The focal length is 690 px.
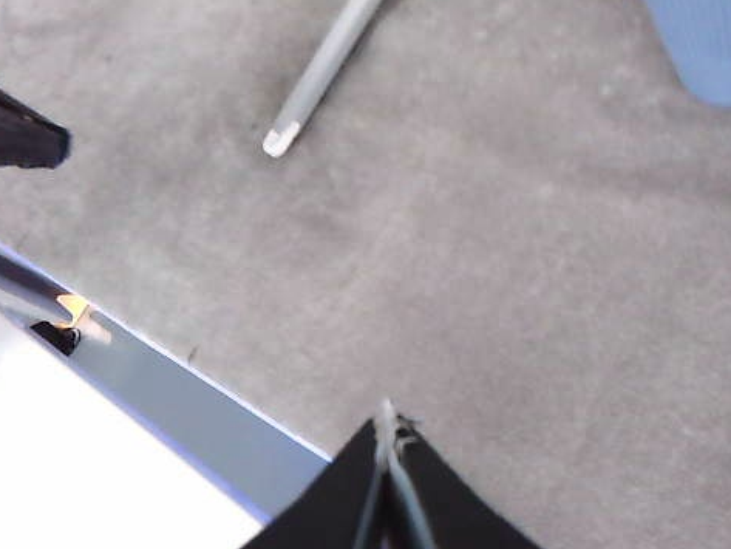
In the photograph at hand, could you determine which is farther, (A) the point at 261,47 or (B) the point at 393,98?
(A) the point at 261,47

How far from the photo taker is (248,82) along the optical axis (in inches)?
19.22

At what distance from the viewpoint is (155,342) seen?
0.421 m

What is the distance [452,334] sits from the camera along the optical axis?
1.069 ft

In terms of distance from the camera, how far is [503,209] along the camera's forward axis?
0.341 m

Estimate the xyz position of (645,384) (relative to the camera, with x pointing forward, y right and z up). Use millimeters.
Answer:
(273, 111, -44)

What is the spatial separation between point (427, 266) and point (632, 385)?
0.383 feet

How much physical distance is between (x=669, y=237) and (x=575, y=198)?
4.8cm

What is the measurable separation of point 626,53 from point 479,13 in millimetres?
97

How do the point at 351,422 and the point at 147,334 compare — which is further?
the point at 147,334

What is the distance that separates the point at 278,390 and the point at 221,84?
24.6 cm

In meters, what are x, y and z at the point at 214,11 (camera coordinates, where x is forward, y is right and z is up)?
(0.547, -0.115, 0.200)

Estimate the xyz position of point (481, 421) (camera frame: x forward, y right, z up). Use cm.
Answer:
(30.1, 5.1, -6.4)

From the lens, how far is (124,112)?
55.0 cm

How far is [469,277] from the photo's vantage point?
1.097 feet

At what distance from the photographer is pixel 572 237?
316mm

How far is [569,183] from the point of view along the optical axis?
32.9 cm

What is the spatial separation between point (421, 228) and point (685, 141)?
12.9 cm

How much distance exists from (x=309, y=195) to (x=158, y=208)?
0.125m

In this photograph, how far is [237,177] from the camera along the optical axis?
451mm

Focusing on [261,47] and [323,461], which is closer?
[323,461]

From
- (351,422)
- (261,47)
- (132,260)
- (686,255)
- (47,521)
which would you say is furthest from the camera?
(261,47)

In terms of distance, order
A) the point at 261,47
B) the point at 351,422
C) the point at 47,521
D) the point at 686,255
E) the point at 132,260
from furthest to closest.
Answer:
the point at 261,47 → the point at 132,260 → the point at 47,521 → the point at 351,422 → the point at 686,255
